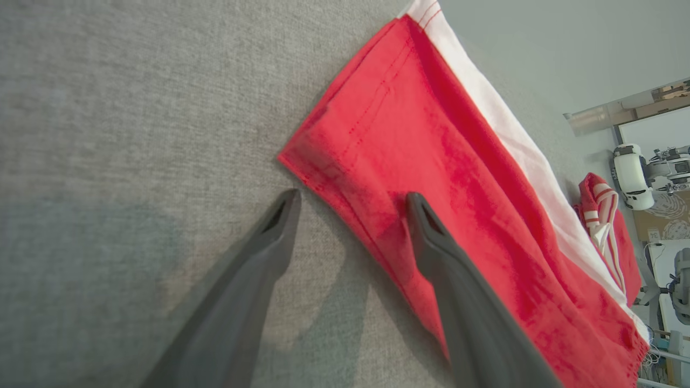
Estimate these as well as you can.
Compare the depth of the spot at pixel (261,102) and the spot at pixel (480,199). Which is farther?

the spot at pixel (480,199)

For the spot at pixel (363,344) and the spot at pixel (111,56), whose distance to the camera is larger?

the spot at pixel (363,344)

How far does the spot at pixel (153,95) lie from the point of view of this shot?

around 6.7 centimetres

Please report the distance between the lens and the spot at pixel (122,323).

around 5.6 centimetres

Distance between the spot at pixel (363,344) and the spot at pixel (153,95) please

around 9.9 centimetres

